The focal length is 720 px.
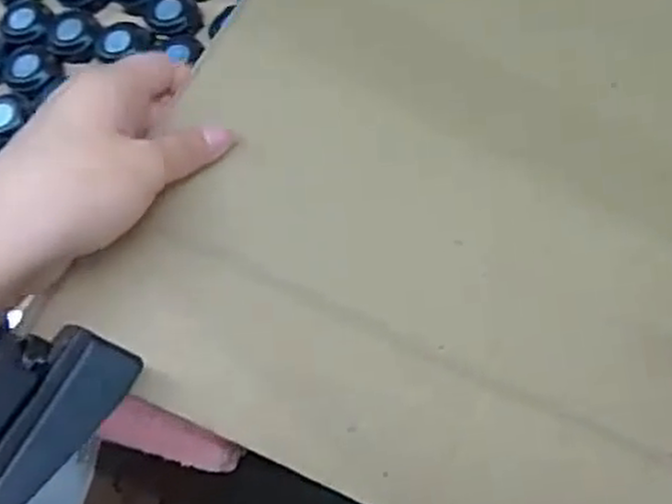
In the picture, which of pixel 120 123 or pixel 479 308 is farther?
pixel 479 308

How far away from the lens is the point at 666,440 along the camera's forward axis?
1.051 feet

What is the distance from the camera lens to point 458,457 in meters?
0.310

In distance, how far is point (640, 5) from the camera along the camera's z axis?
36.0 centimetres

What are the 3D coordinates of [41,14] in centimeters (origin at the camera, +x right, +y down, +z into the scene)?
(-16.3, -13.6, 43.1)

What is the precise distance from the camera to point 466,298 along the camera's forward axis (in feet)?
1.061

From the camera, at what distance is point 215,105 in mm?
309

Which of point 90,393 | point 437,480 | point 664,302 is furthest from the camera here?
point 664,302

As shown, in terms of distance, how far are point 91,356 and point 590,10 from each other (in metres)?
0.287

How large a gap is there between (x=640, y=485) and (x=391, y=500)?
0.116m

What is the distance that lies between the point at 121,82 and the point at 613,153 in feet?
0.768

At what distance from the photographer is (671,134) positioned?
361 mm

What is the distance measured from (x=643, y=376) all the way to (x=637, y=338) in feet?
0.059

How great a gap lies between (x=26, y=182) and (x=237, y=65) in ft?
0.337

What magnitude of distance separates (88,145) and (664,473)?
27.9 cm

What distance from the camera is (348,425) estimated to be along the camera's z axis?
1.003 ft

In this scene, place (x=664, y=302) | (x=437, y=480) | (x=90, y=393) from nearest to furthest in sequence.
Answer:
(x=90, y=393) → (x=437, y=480) → (x=664, y=302)

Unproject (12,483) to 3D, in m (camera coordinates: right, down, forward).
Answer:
(-0.096, 0.069, 0.243)

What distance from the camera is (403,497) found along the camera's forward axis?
0.993 feet

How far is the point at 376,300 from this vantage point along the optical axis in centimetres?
31.7

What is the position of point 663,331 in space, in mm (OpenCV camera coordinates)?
(162, 40, 335)

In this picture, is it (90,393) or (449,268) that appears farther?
(449,268)
